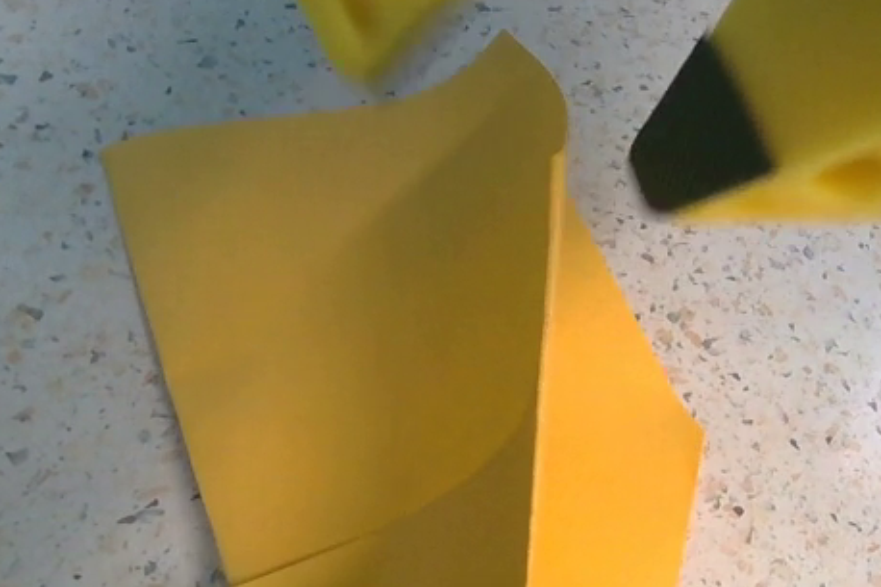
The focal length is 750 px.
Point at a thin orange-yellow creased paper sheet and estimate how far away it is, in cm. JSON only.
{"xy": [439, 432], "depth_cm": 14.2}
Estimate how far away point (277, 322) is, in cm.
14.3
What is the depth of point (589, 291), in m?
0.17
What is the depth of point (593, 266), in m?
0.17
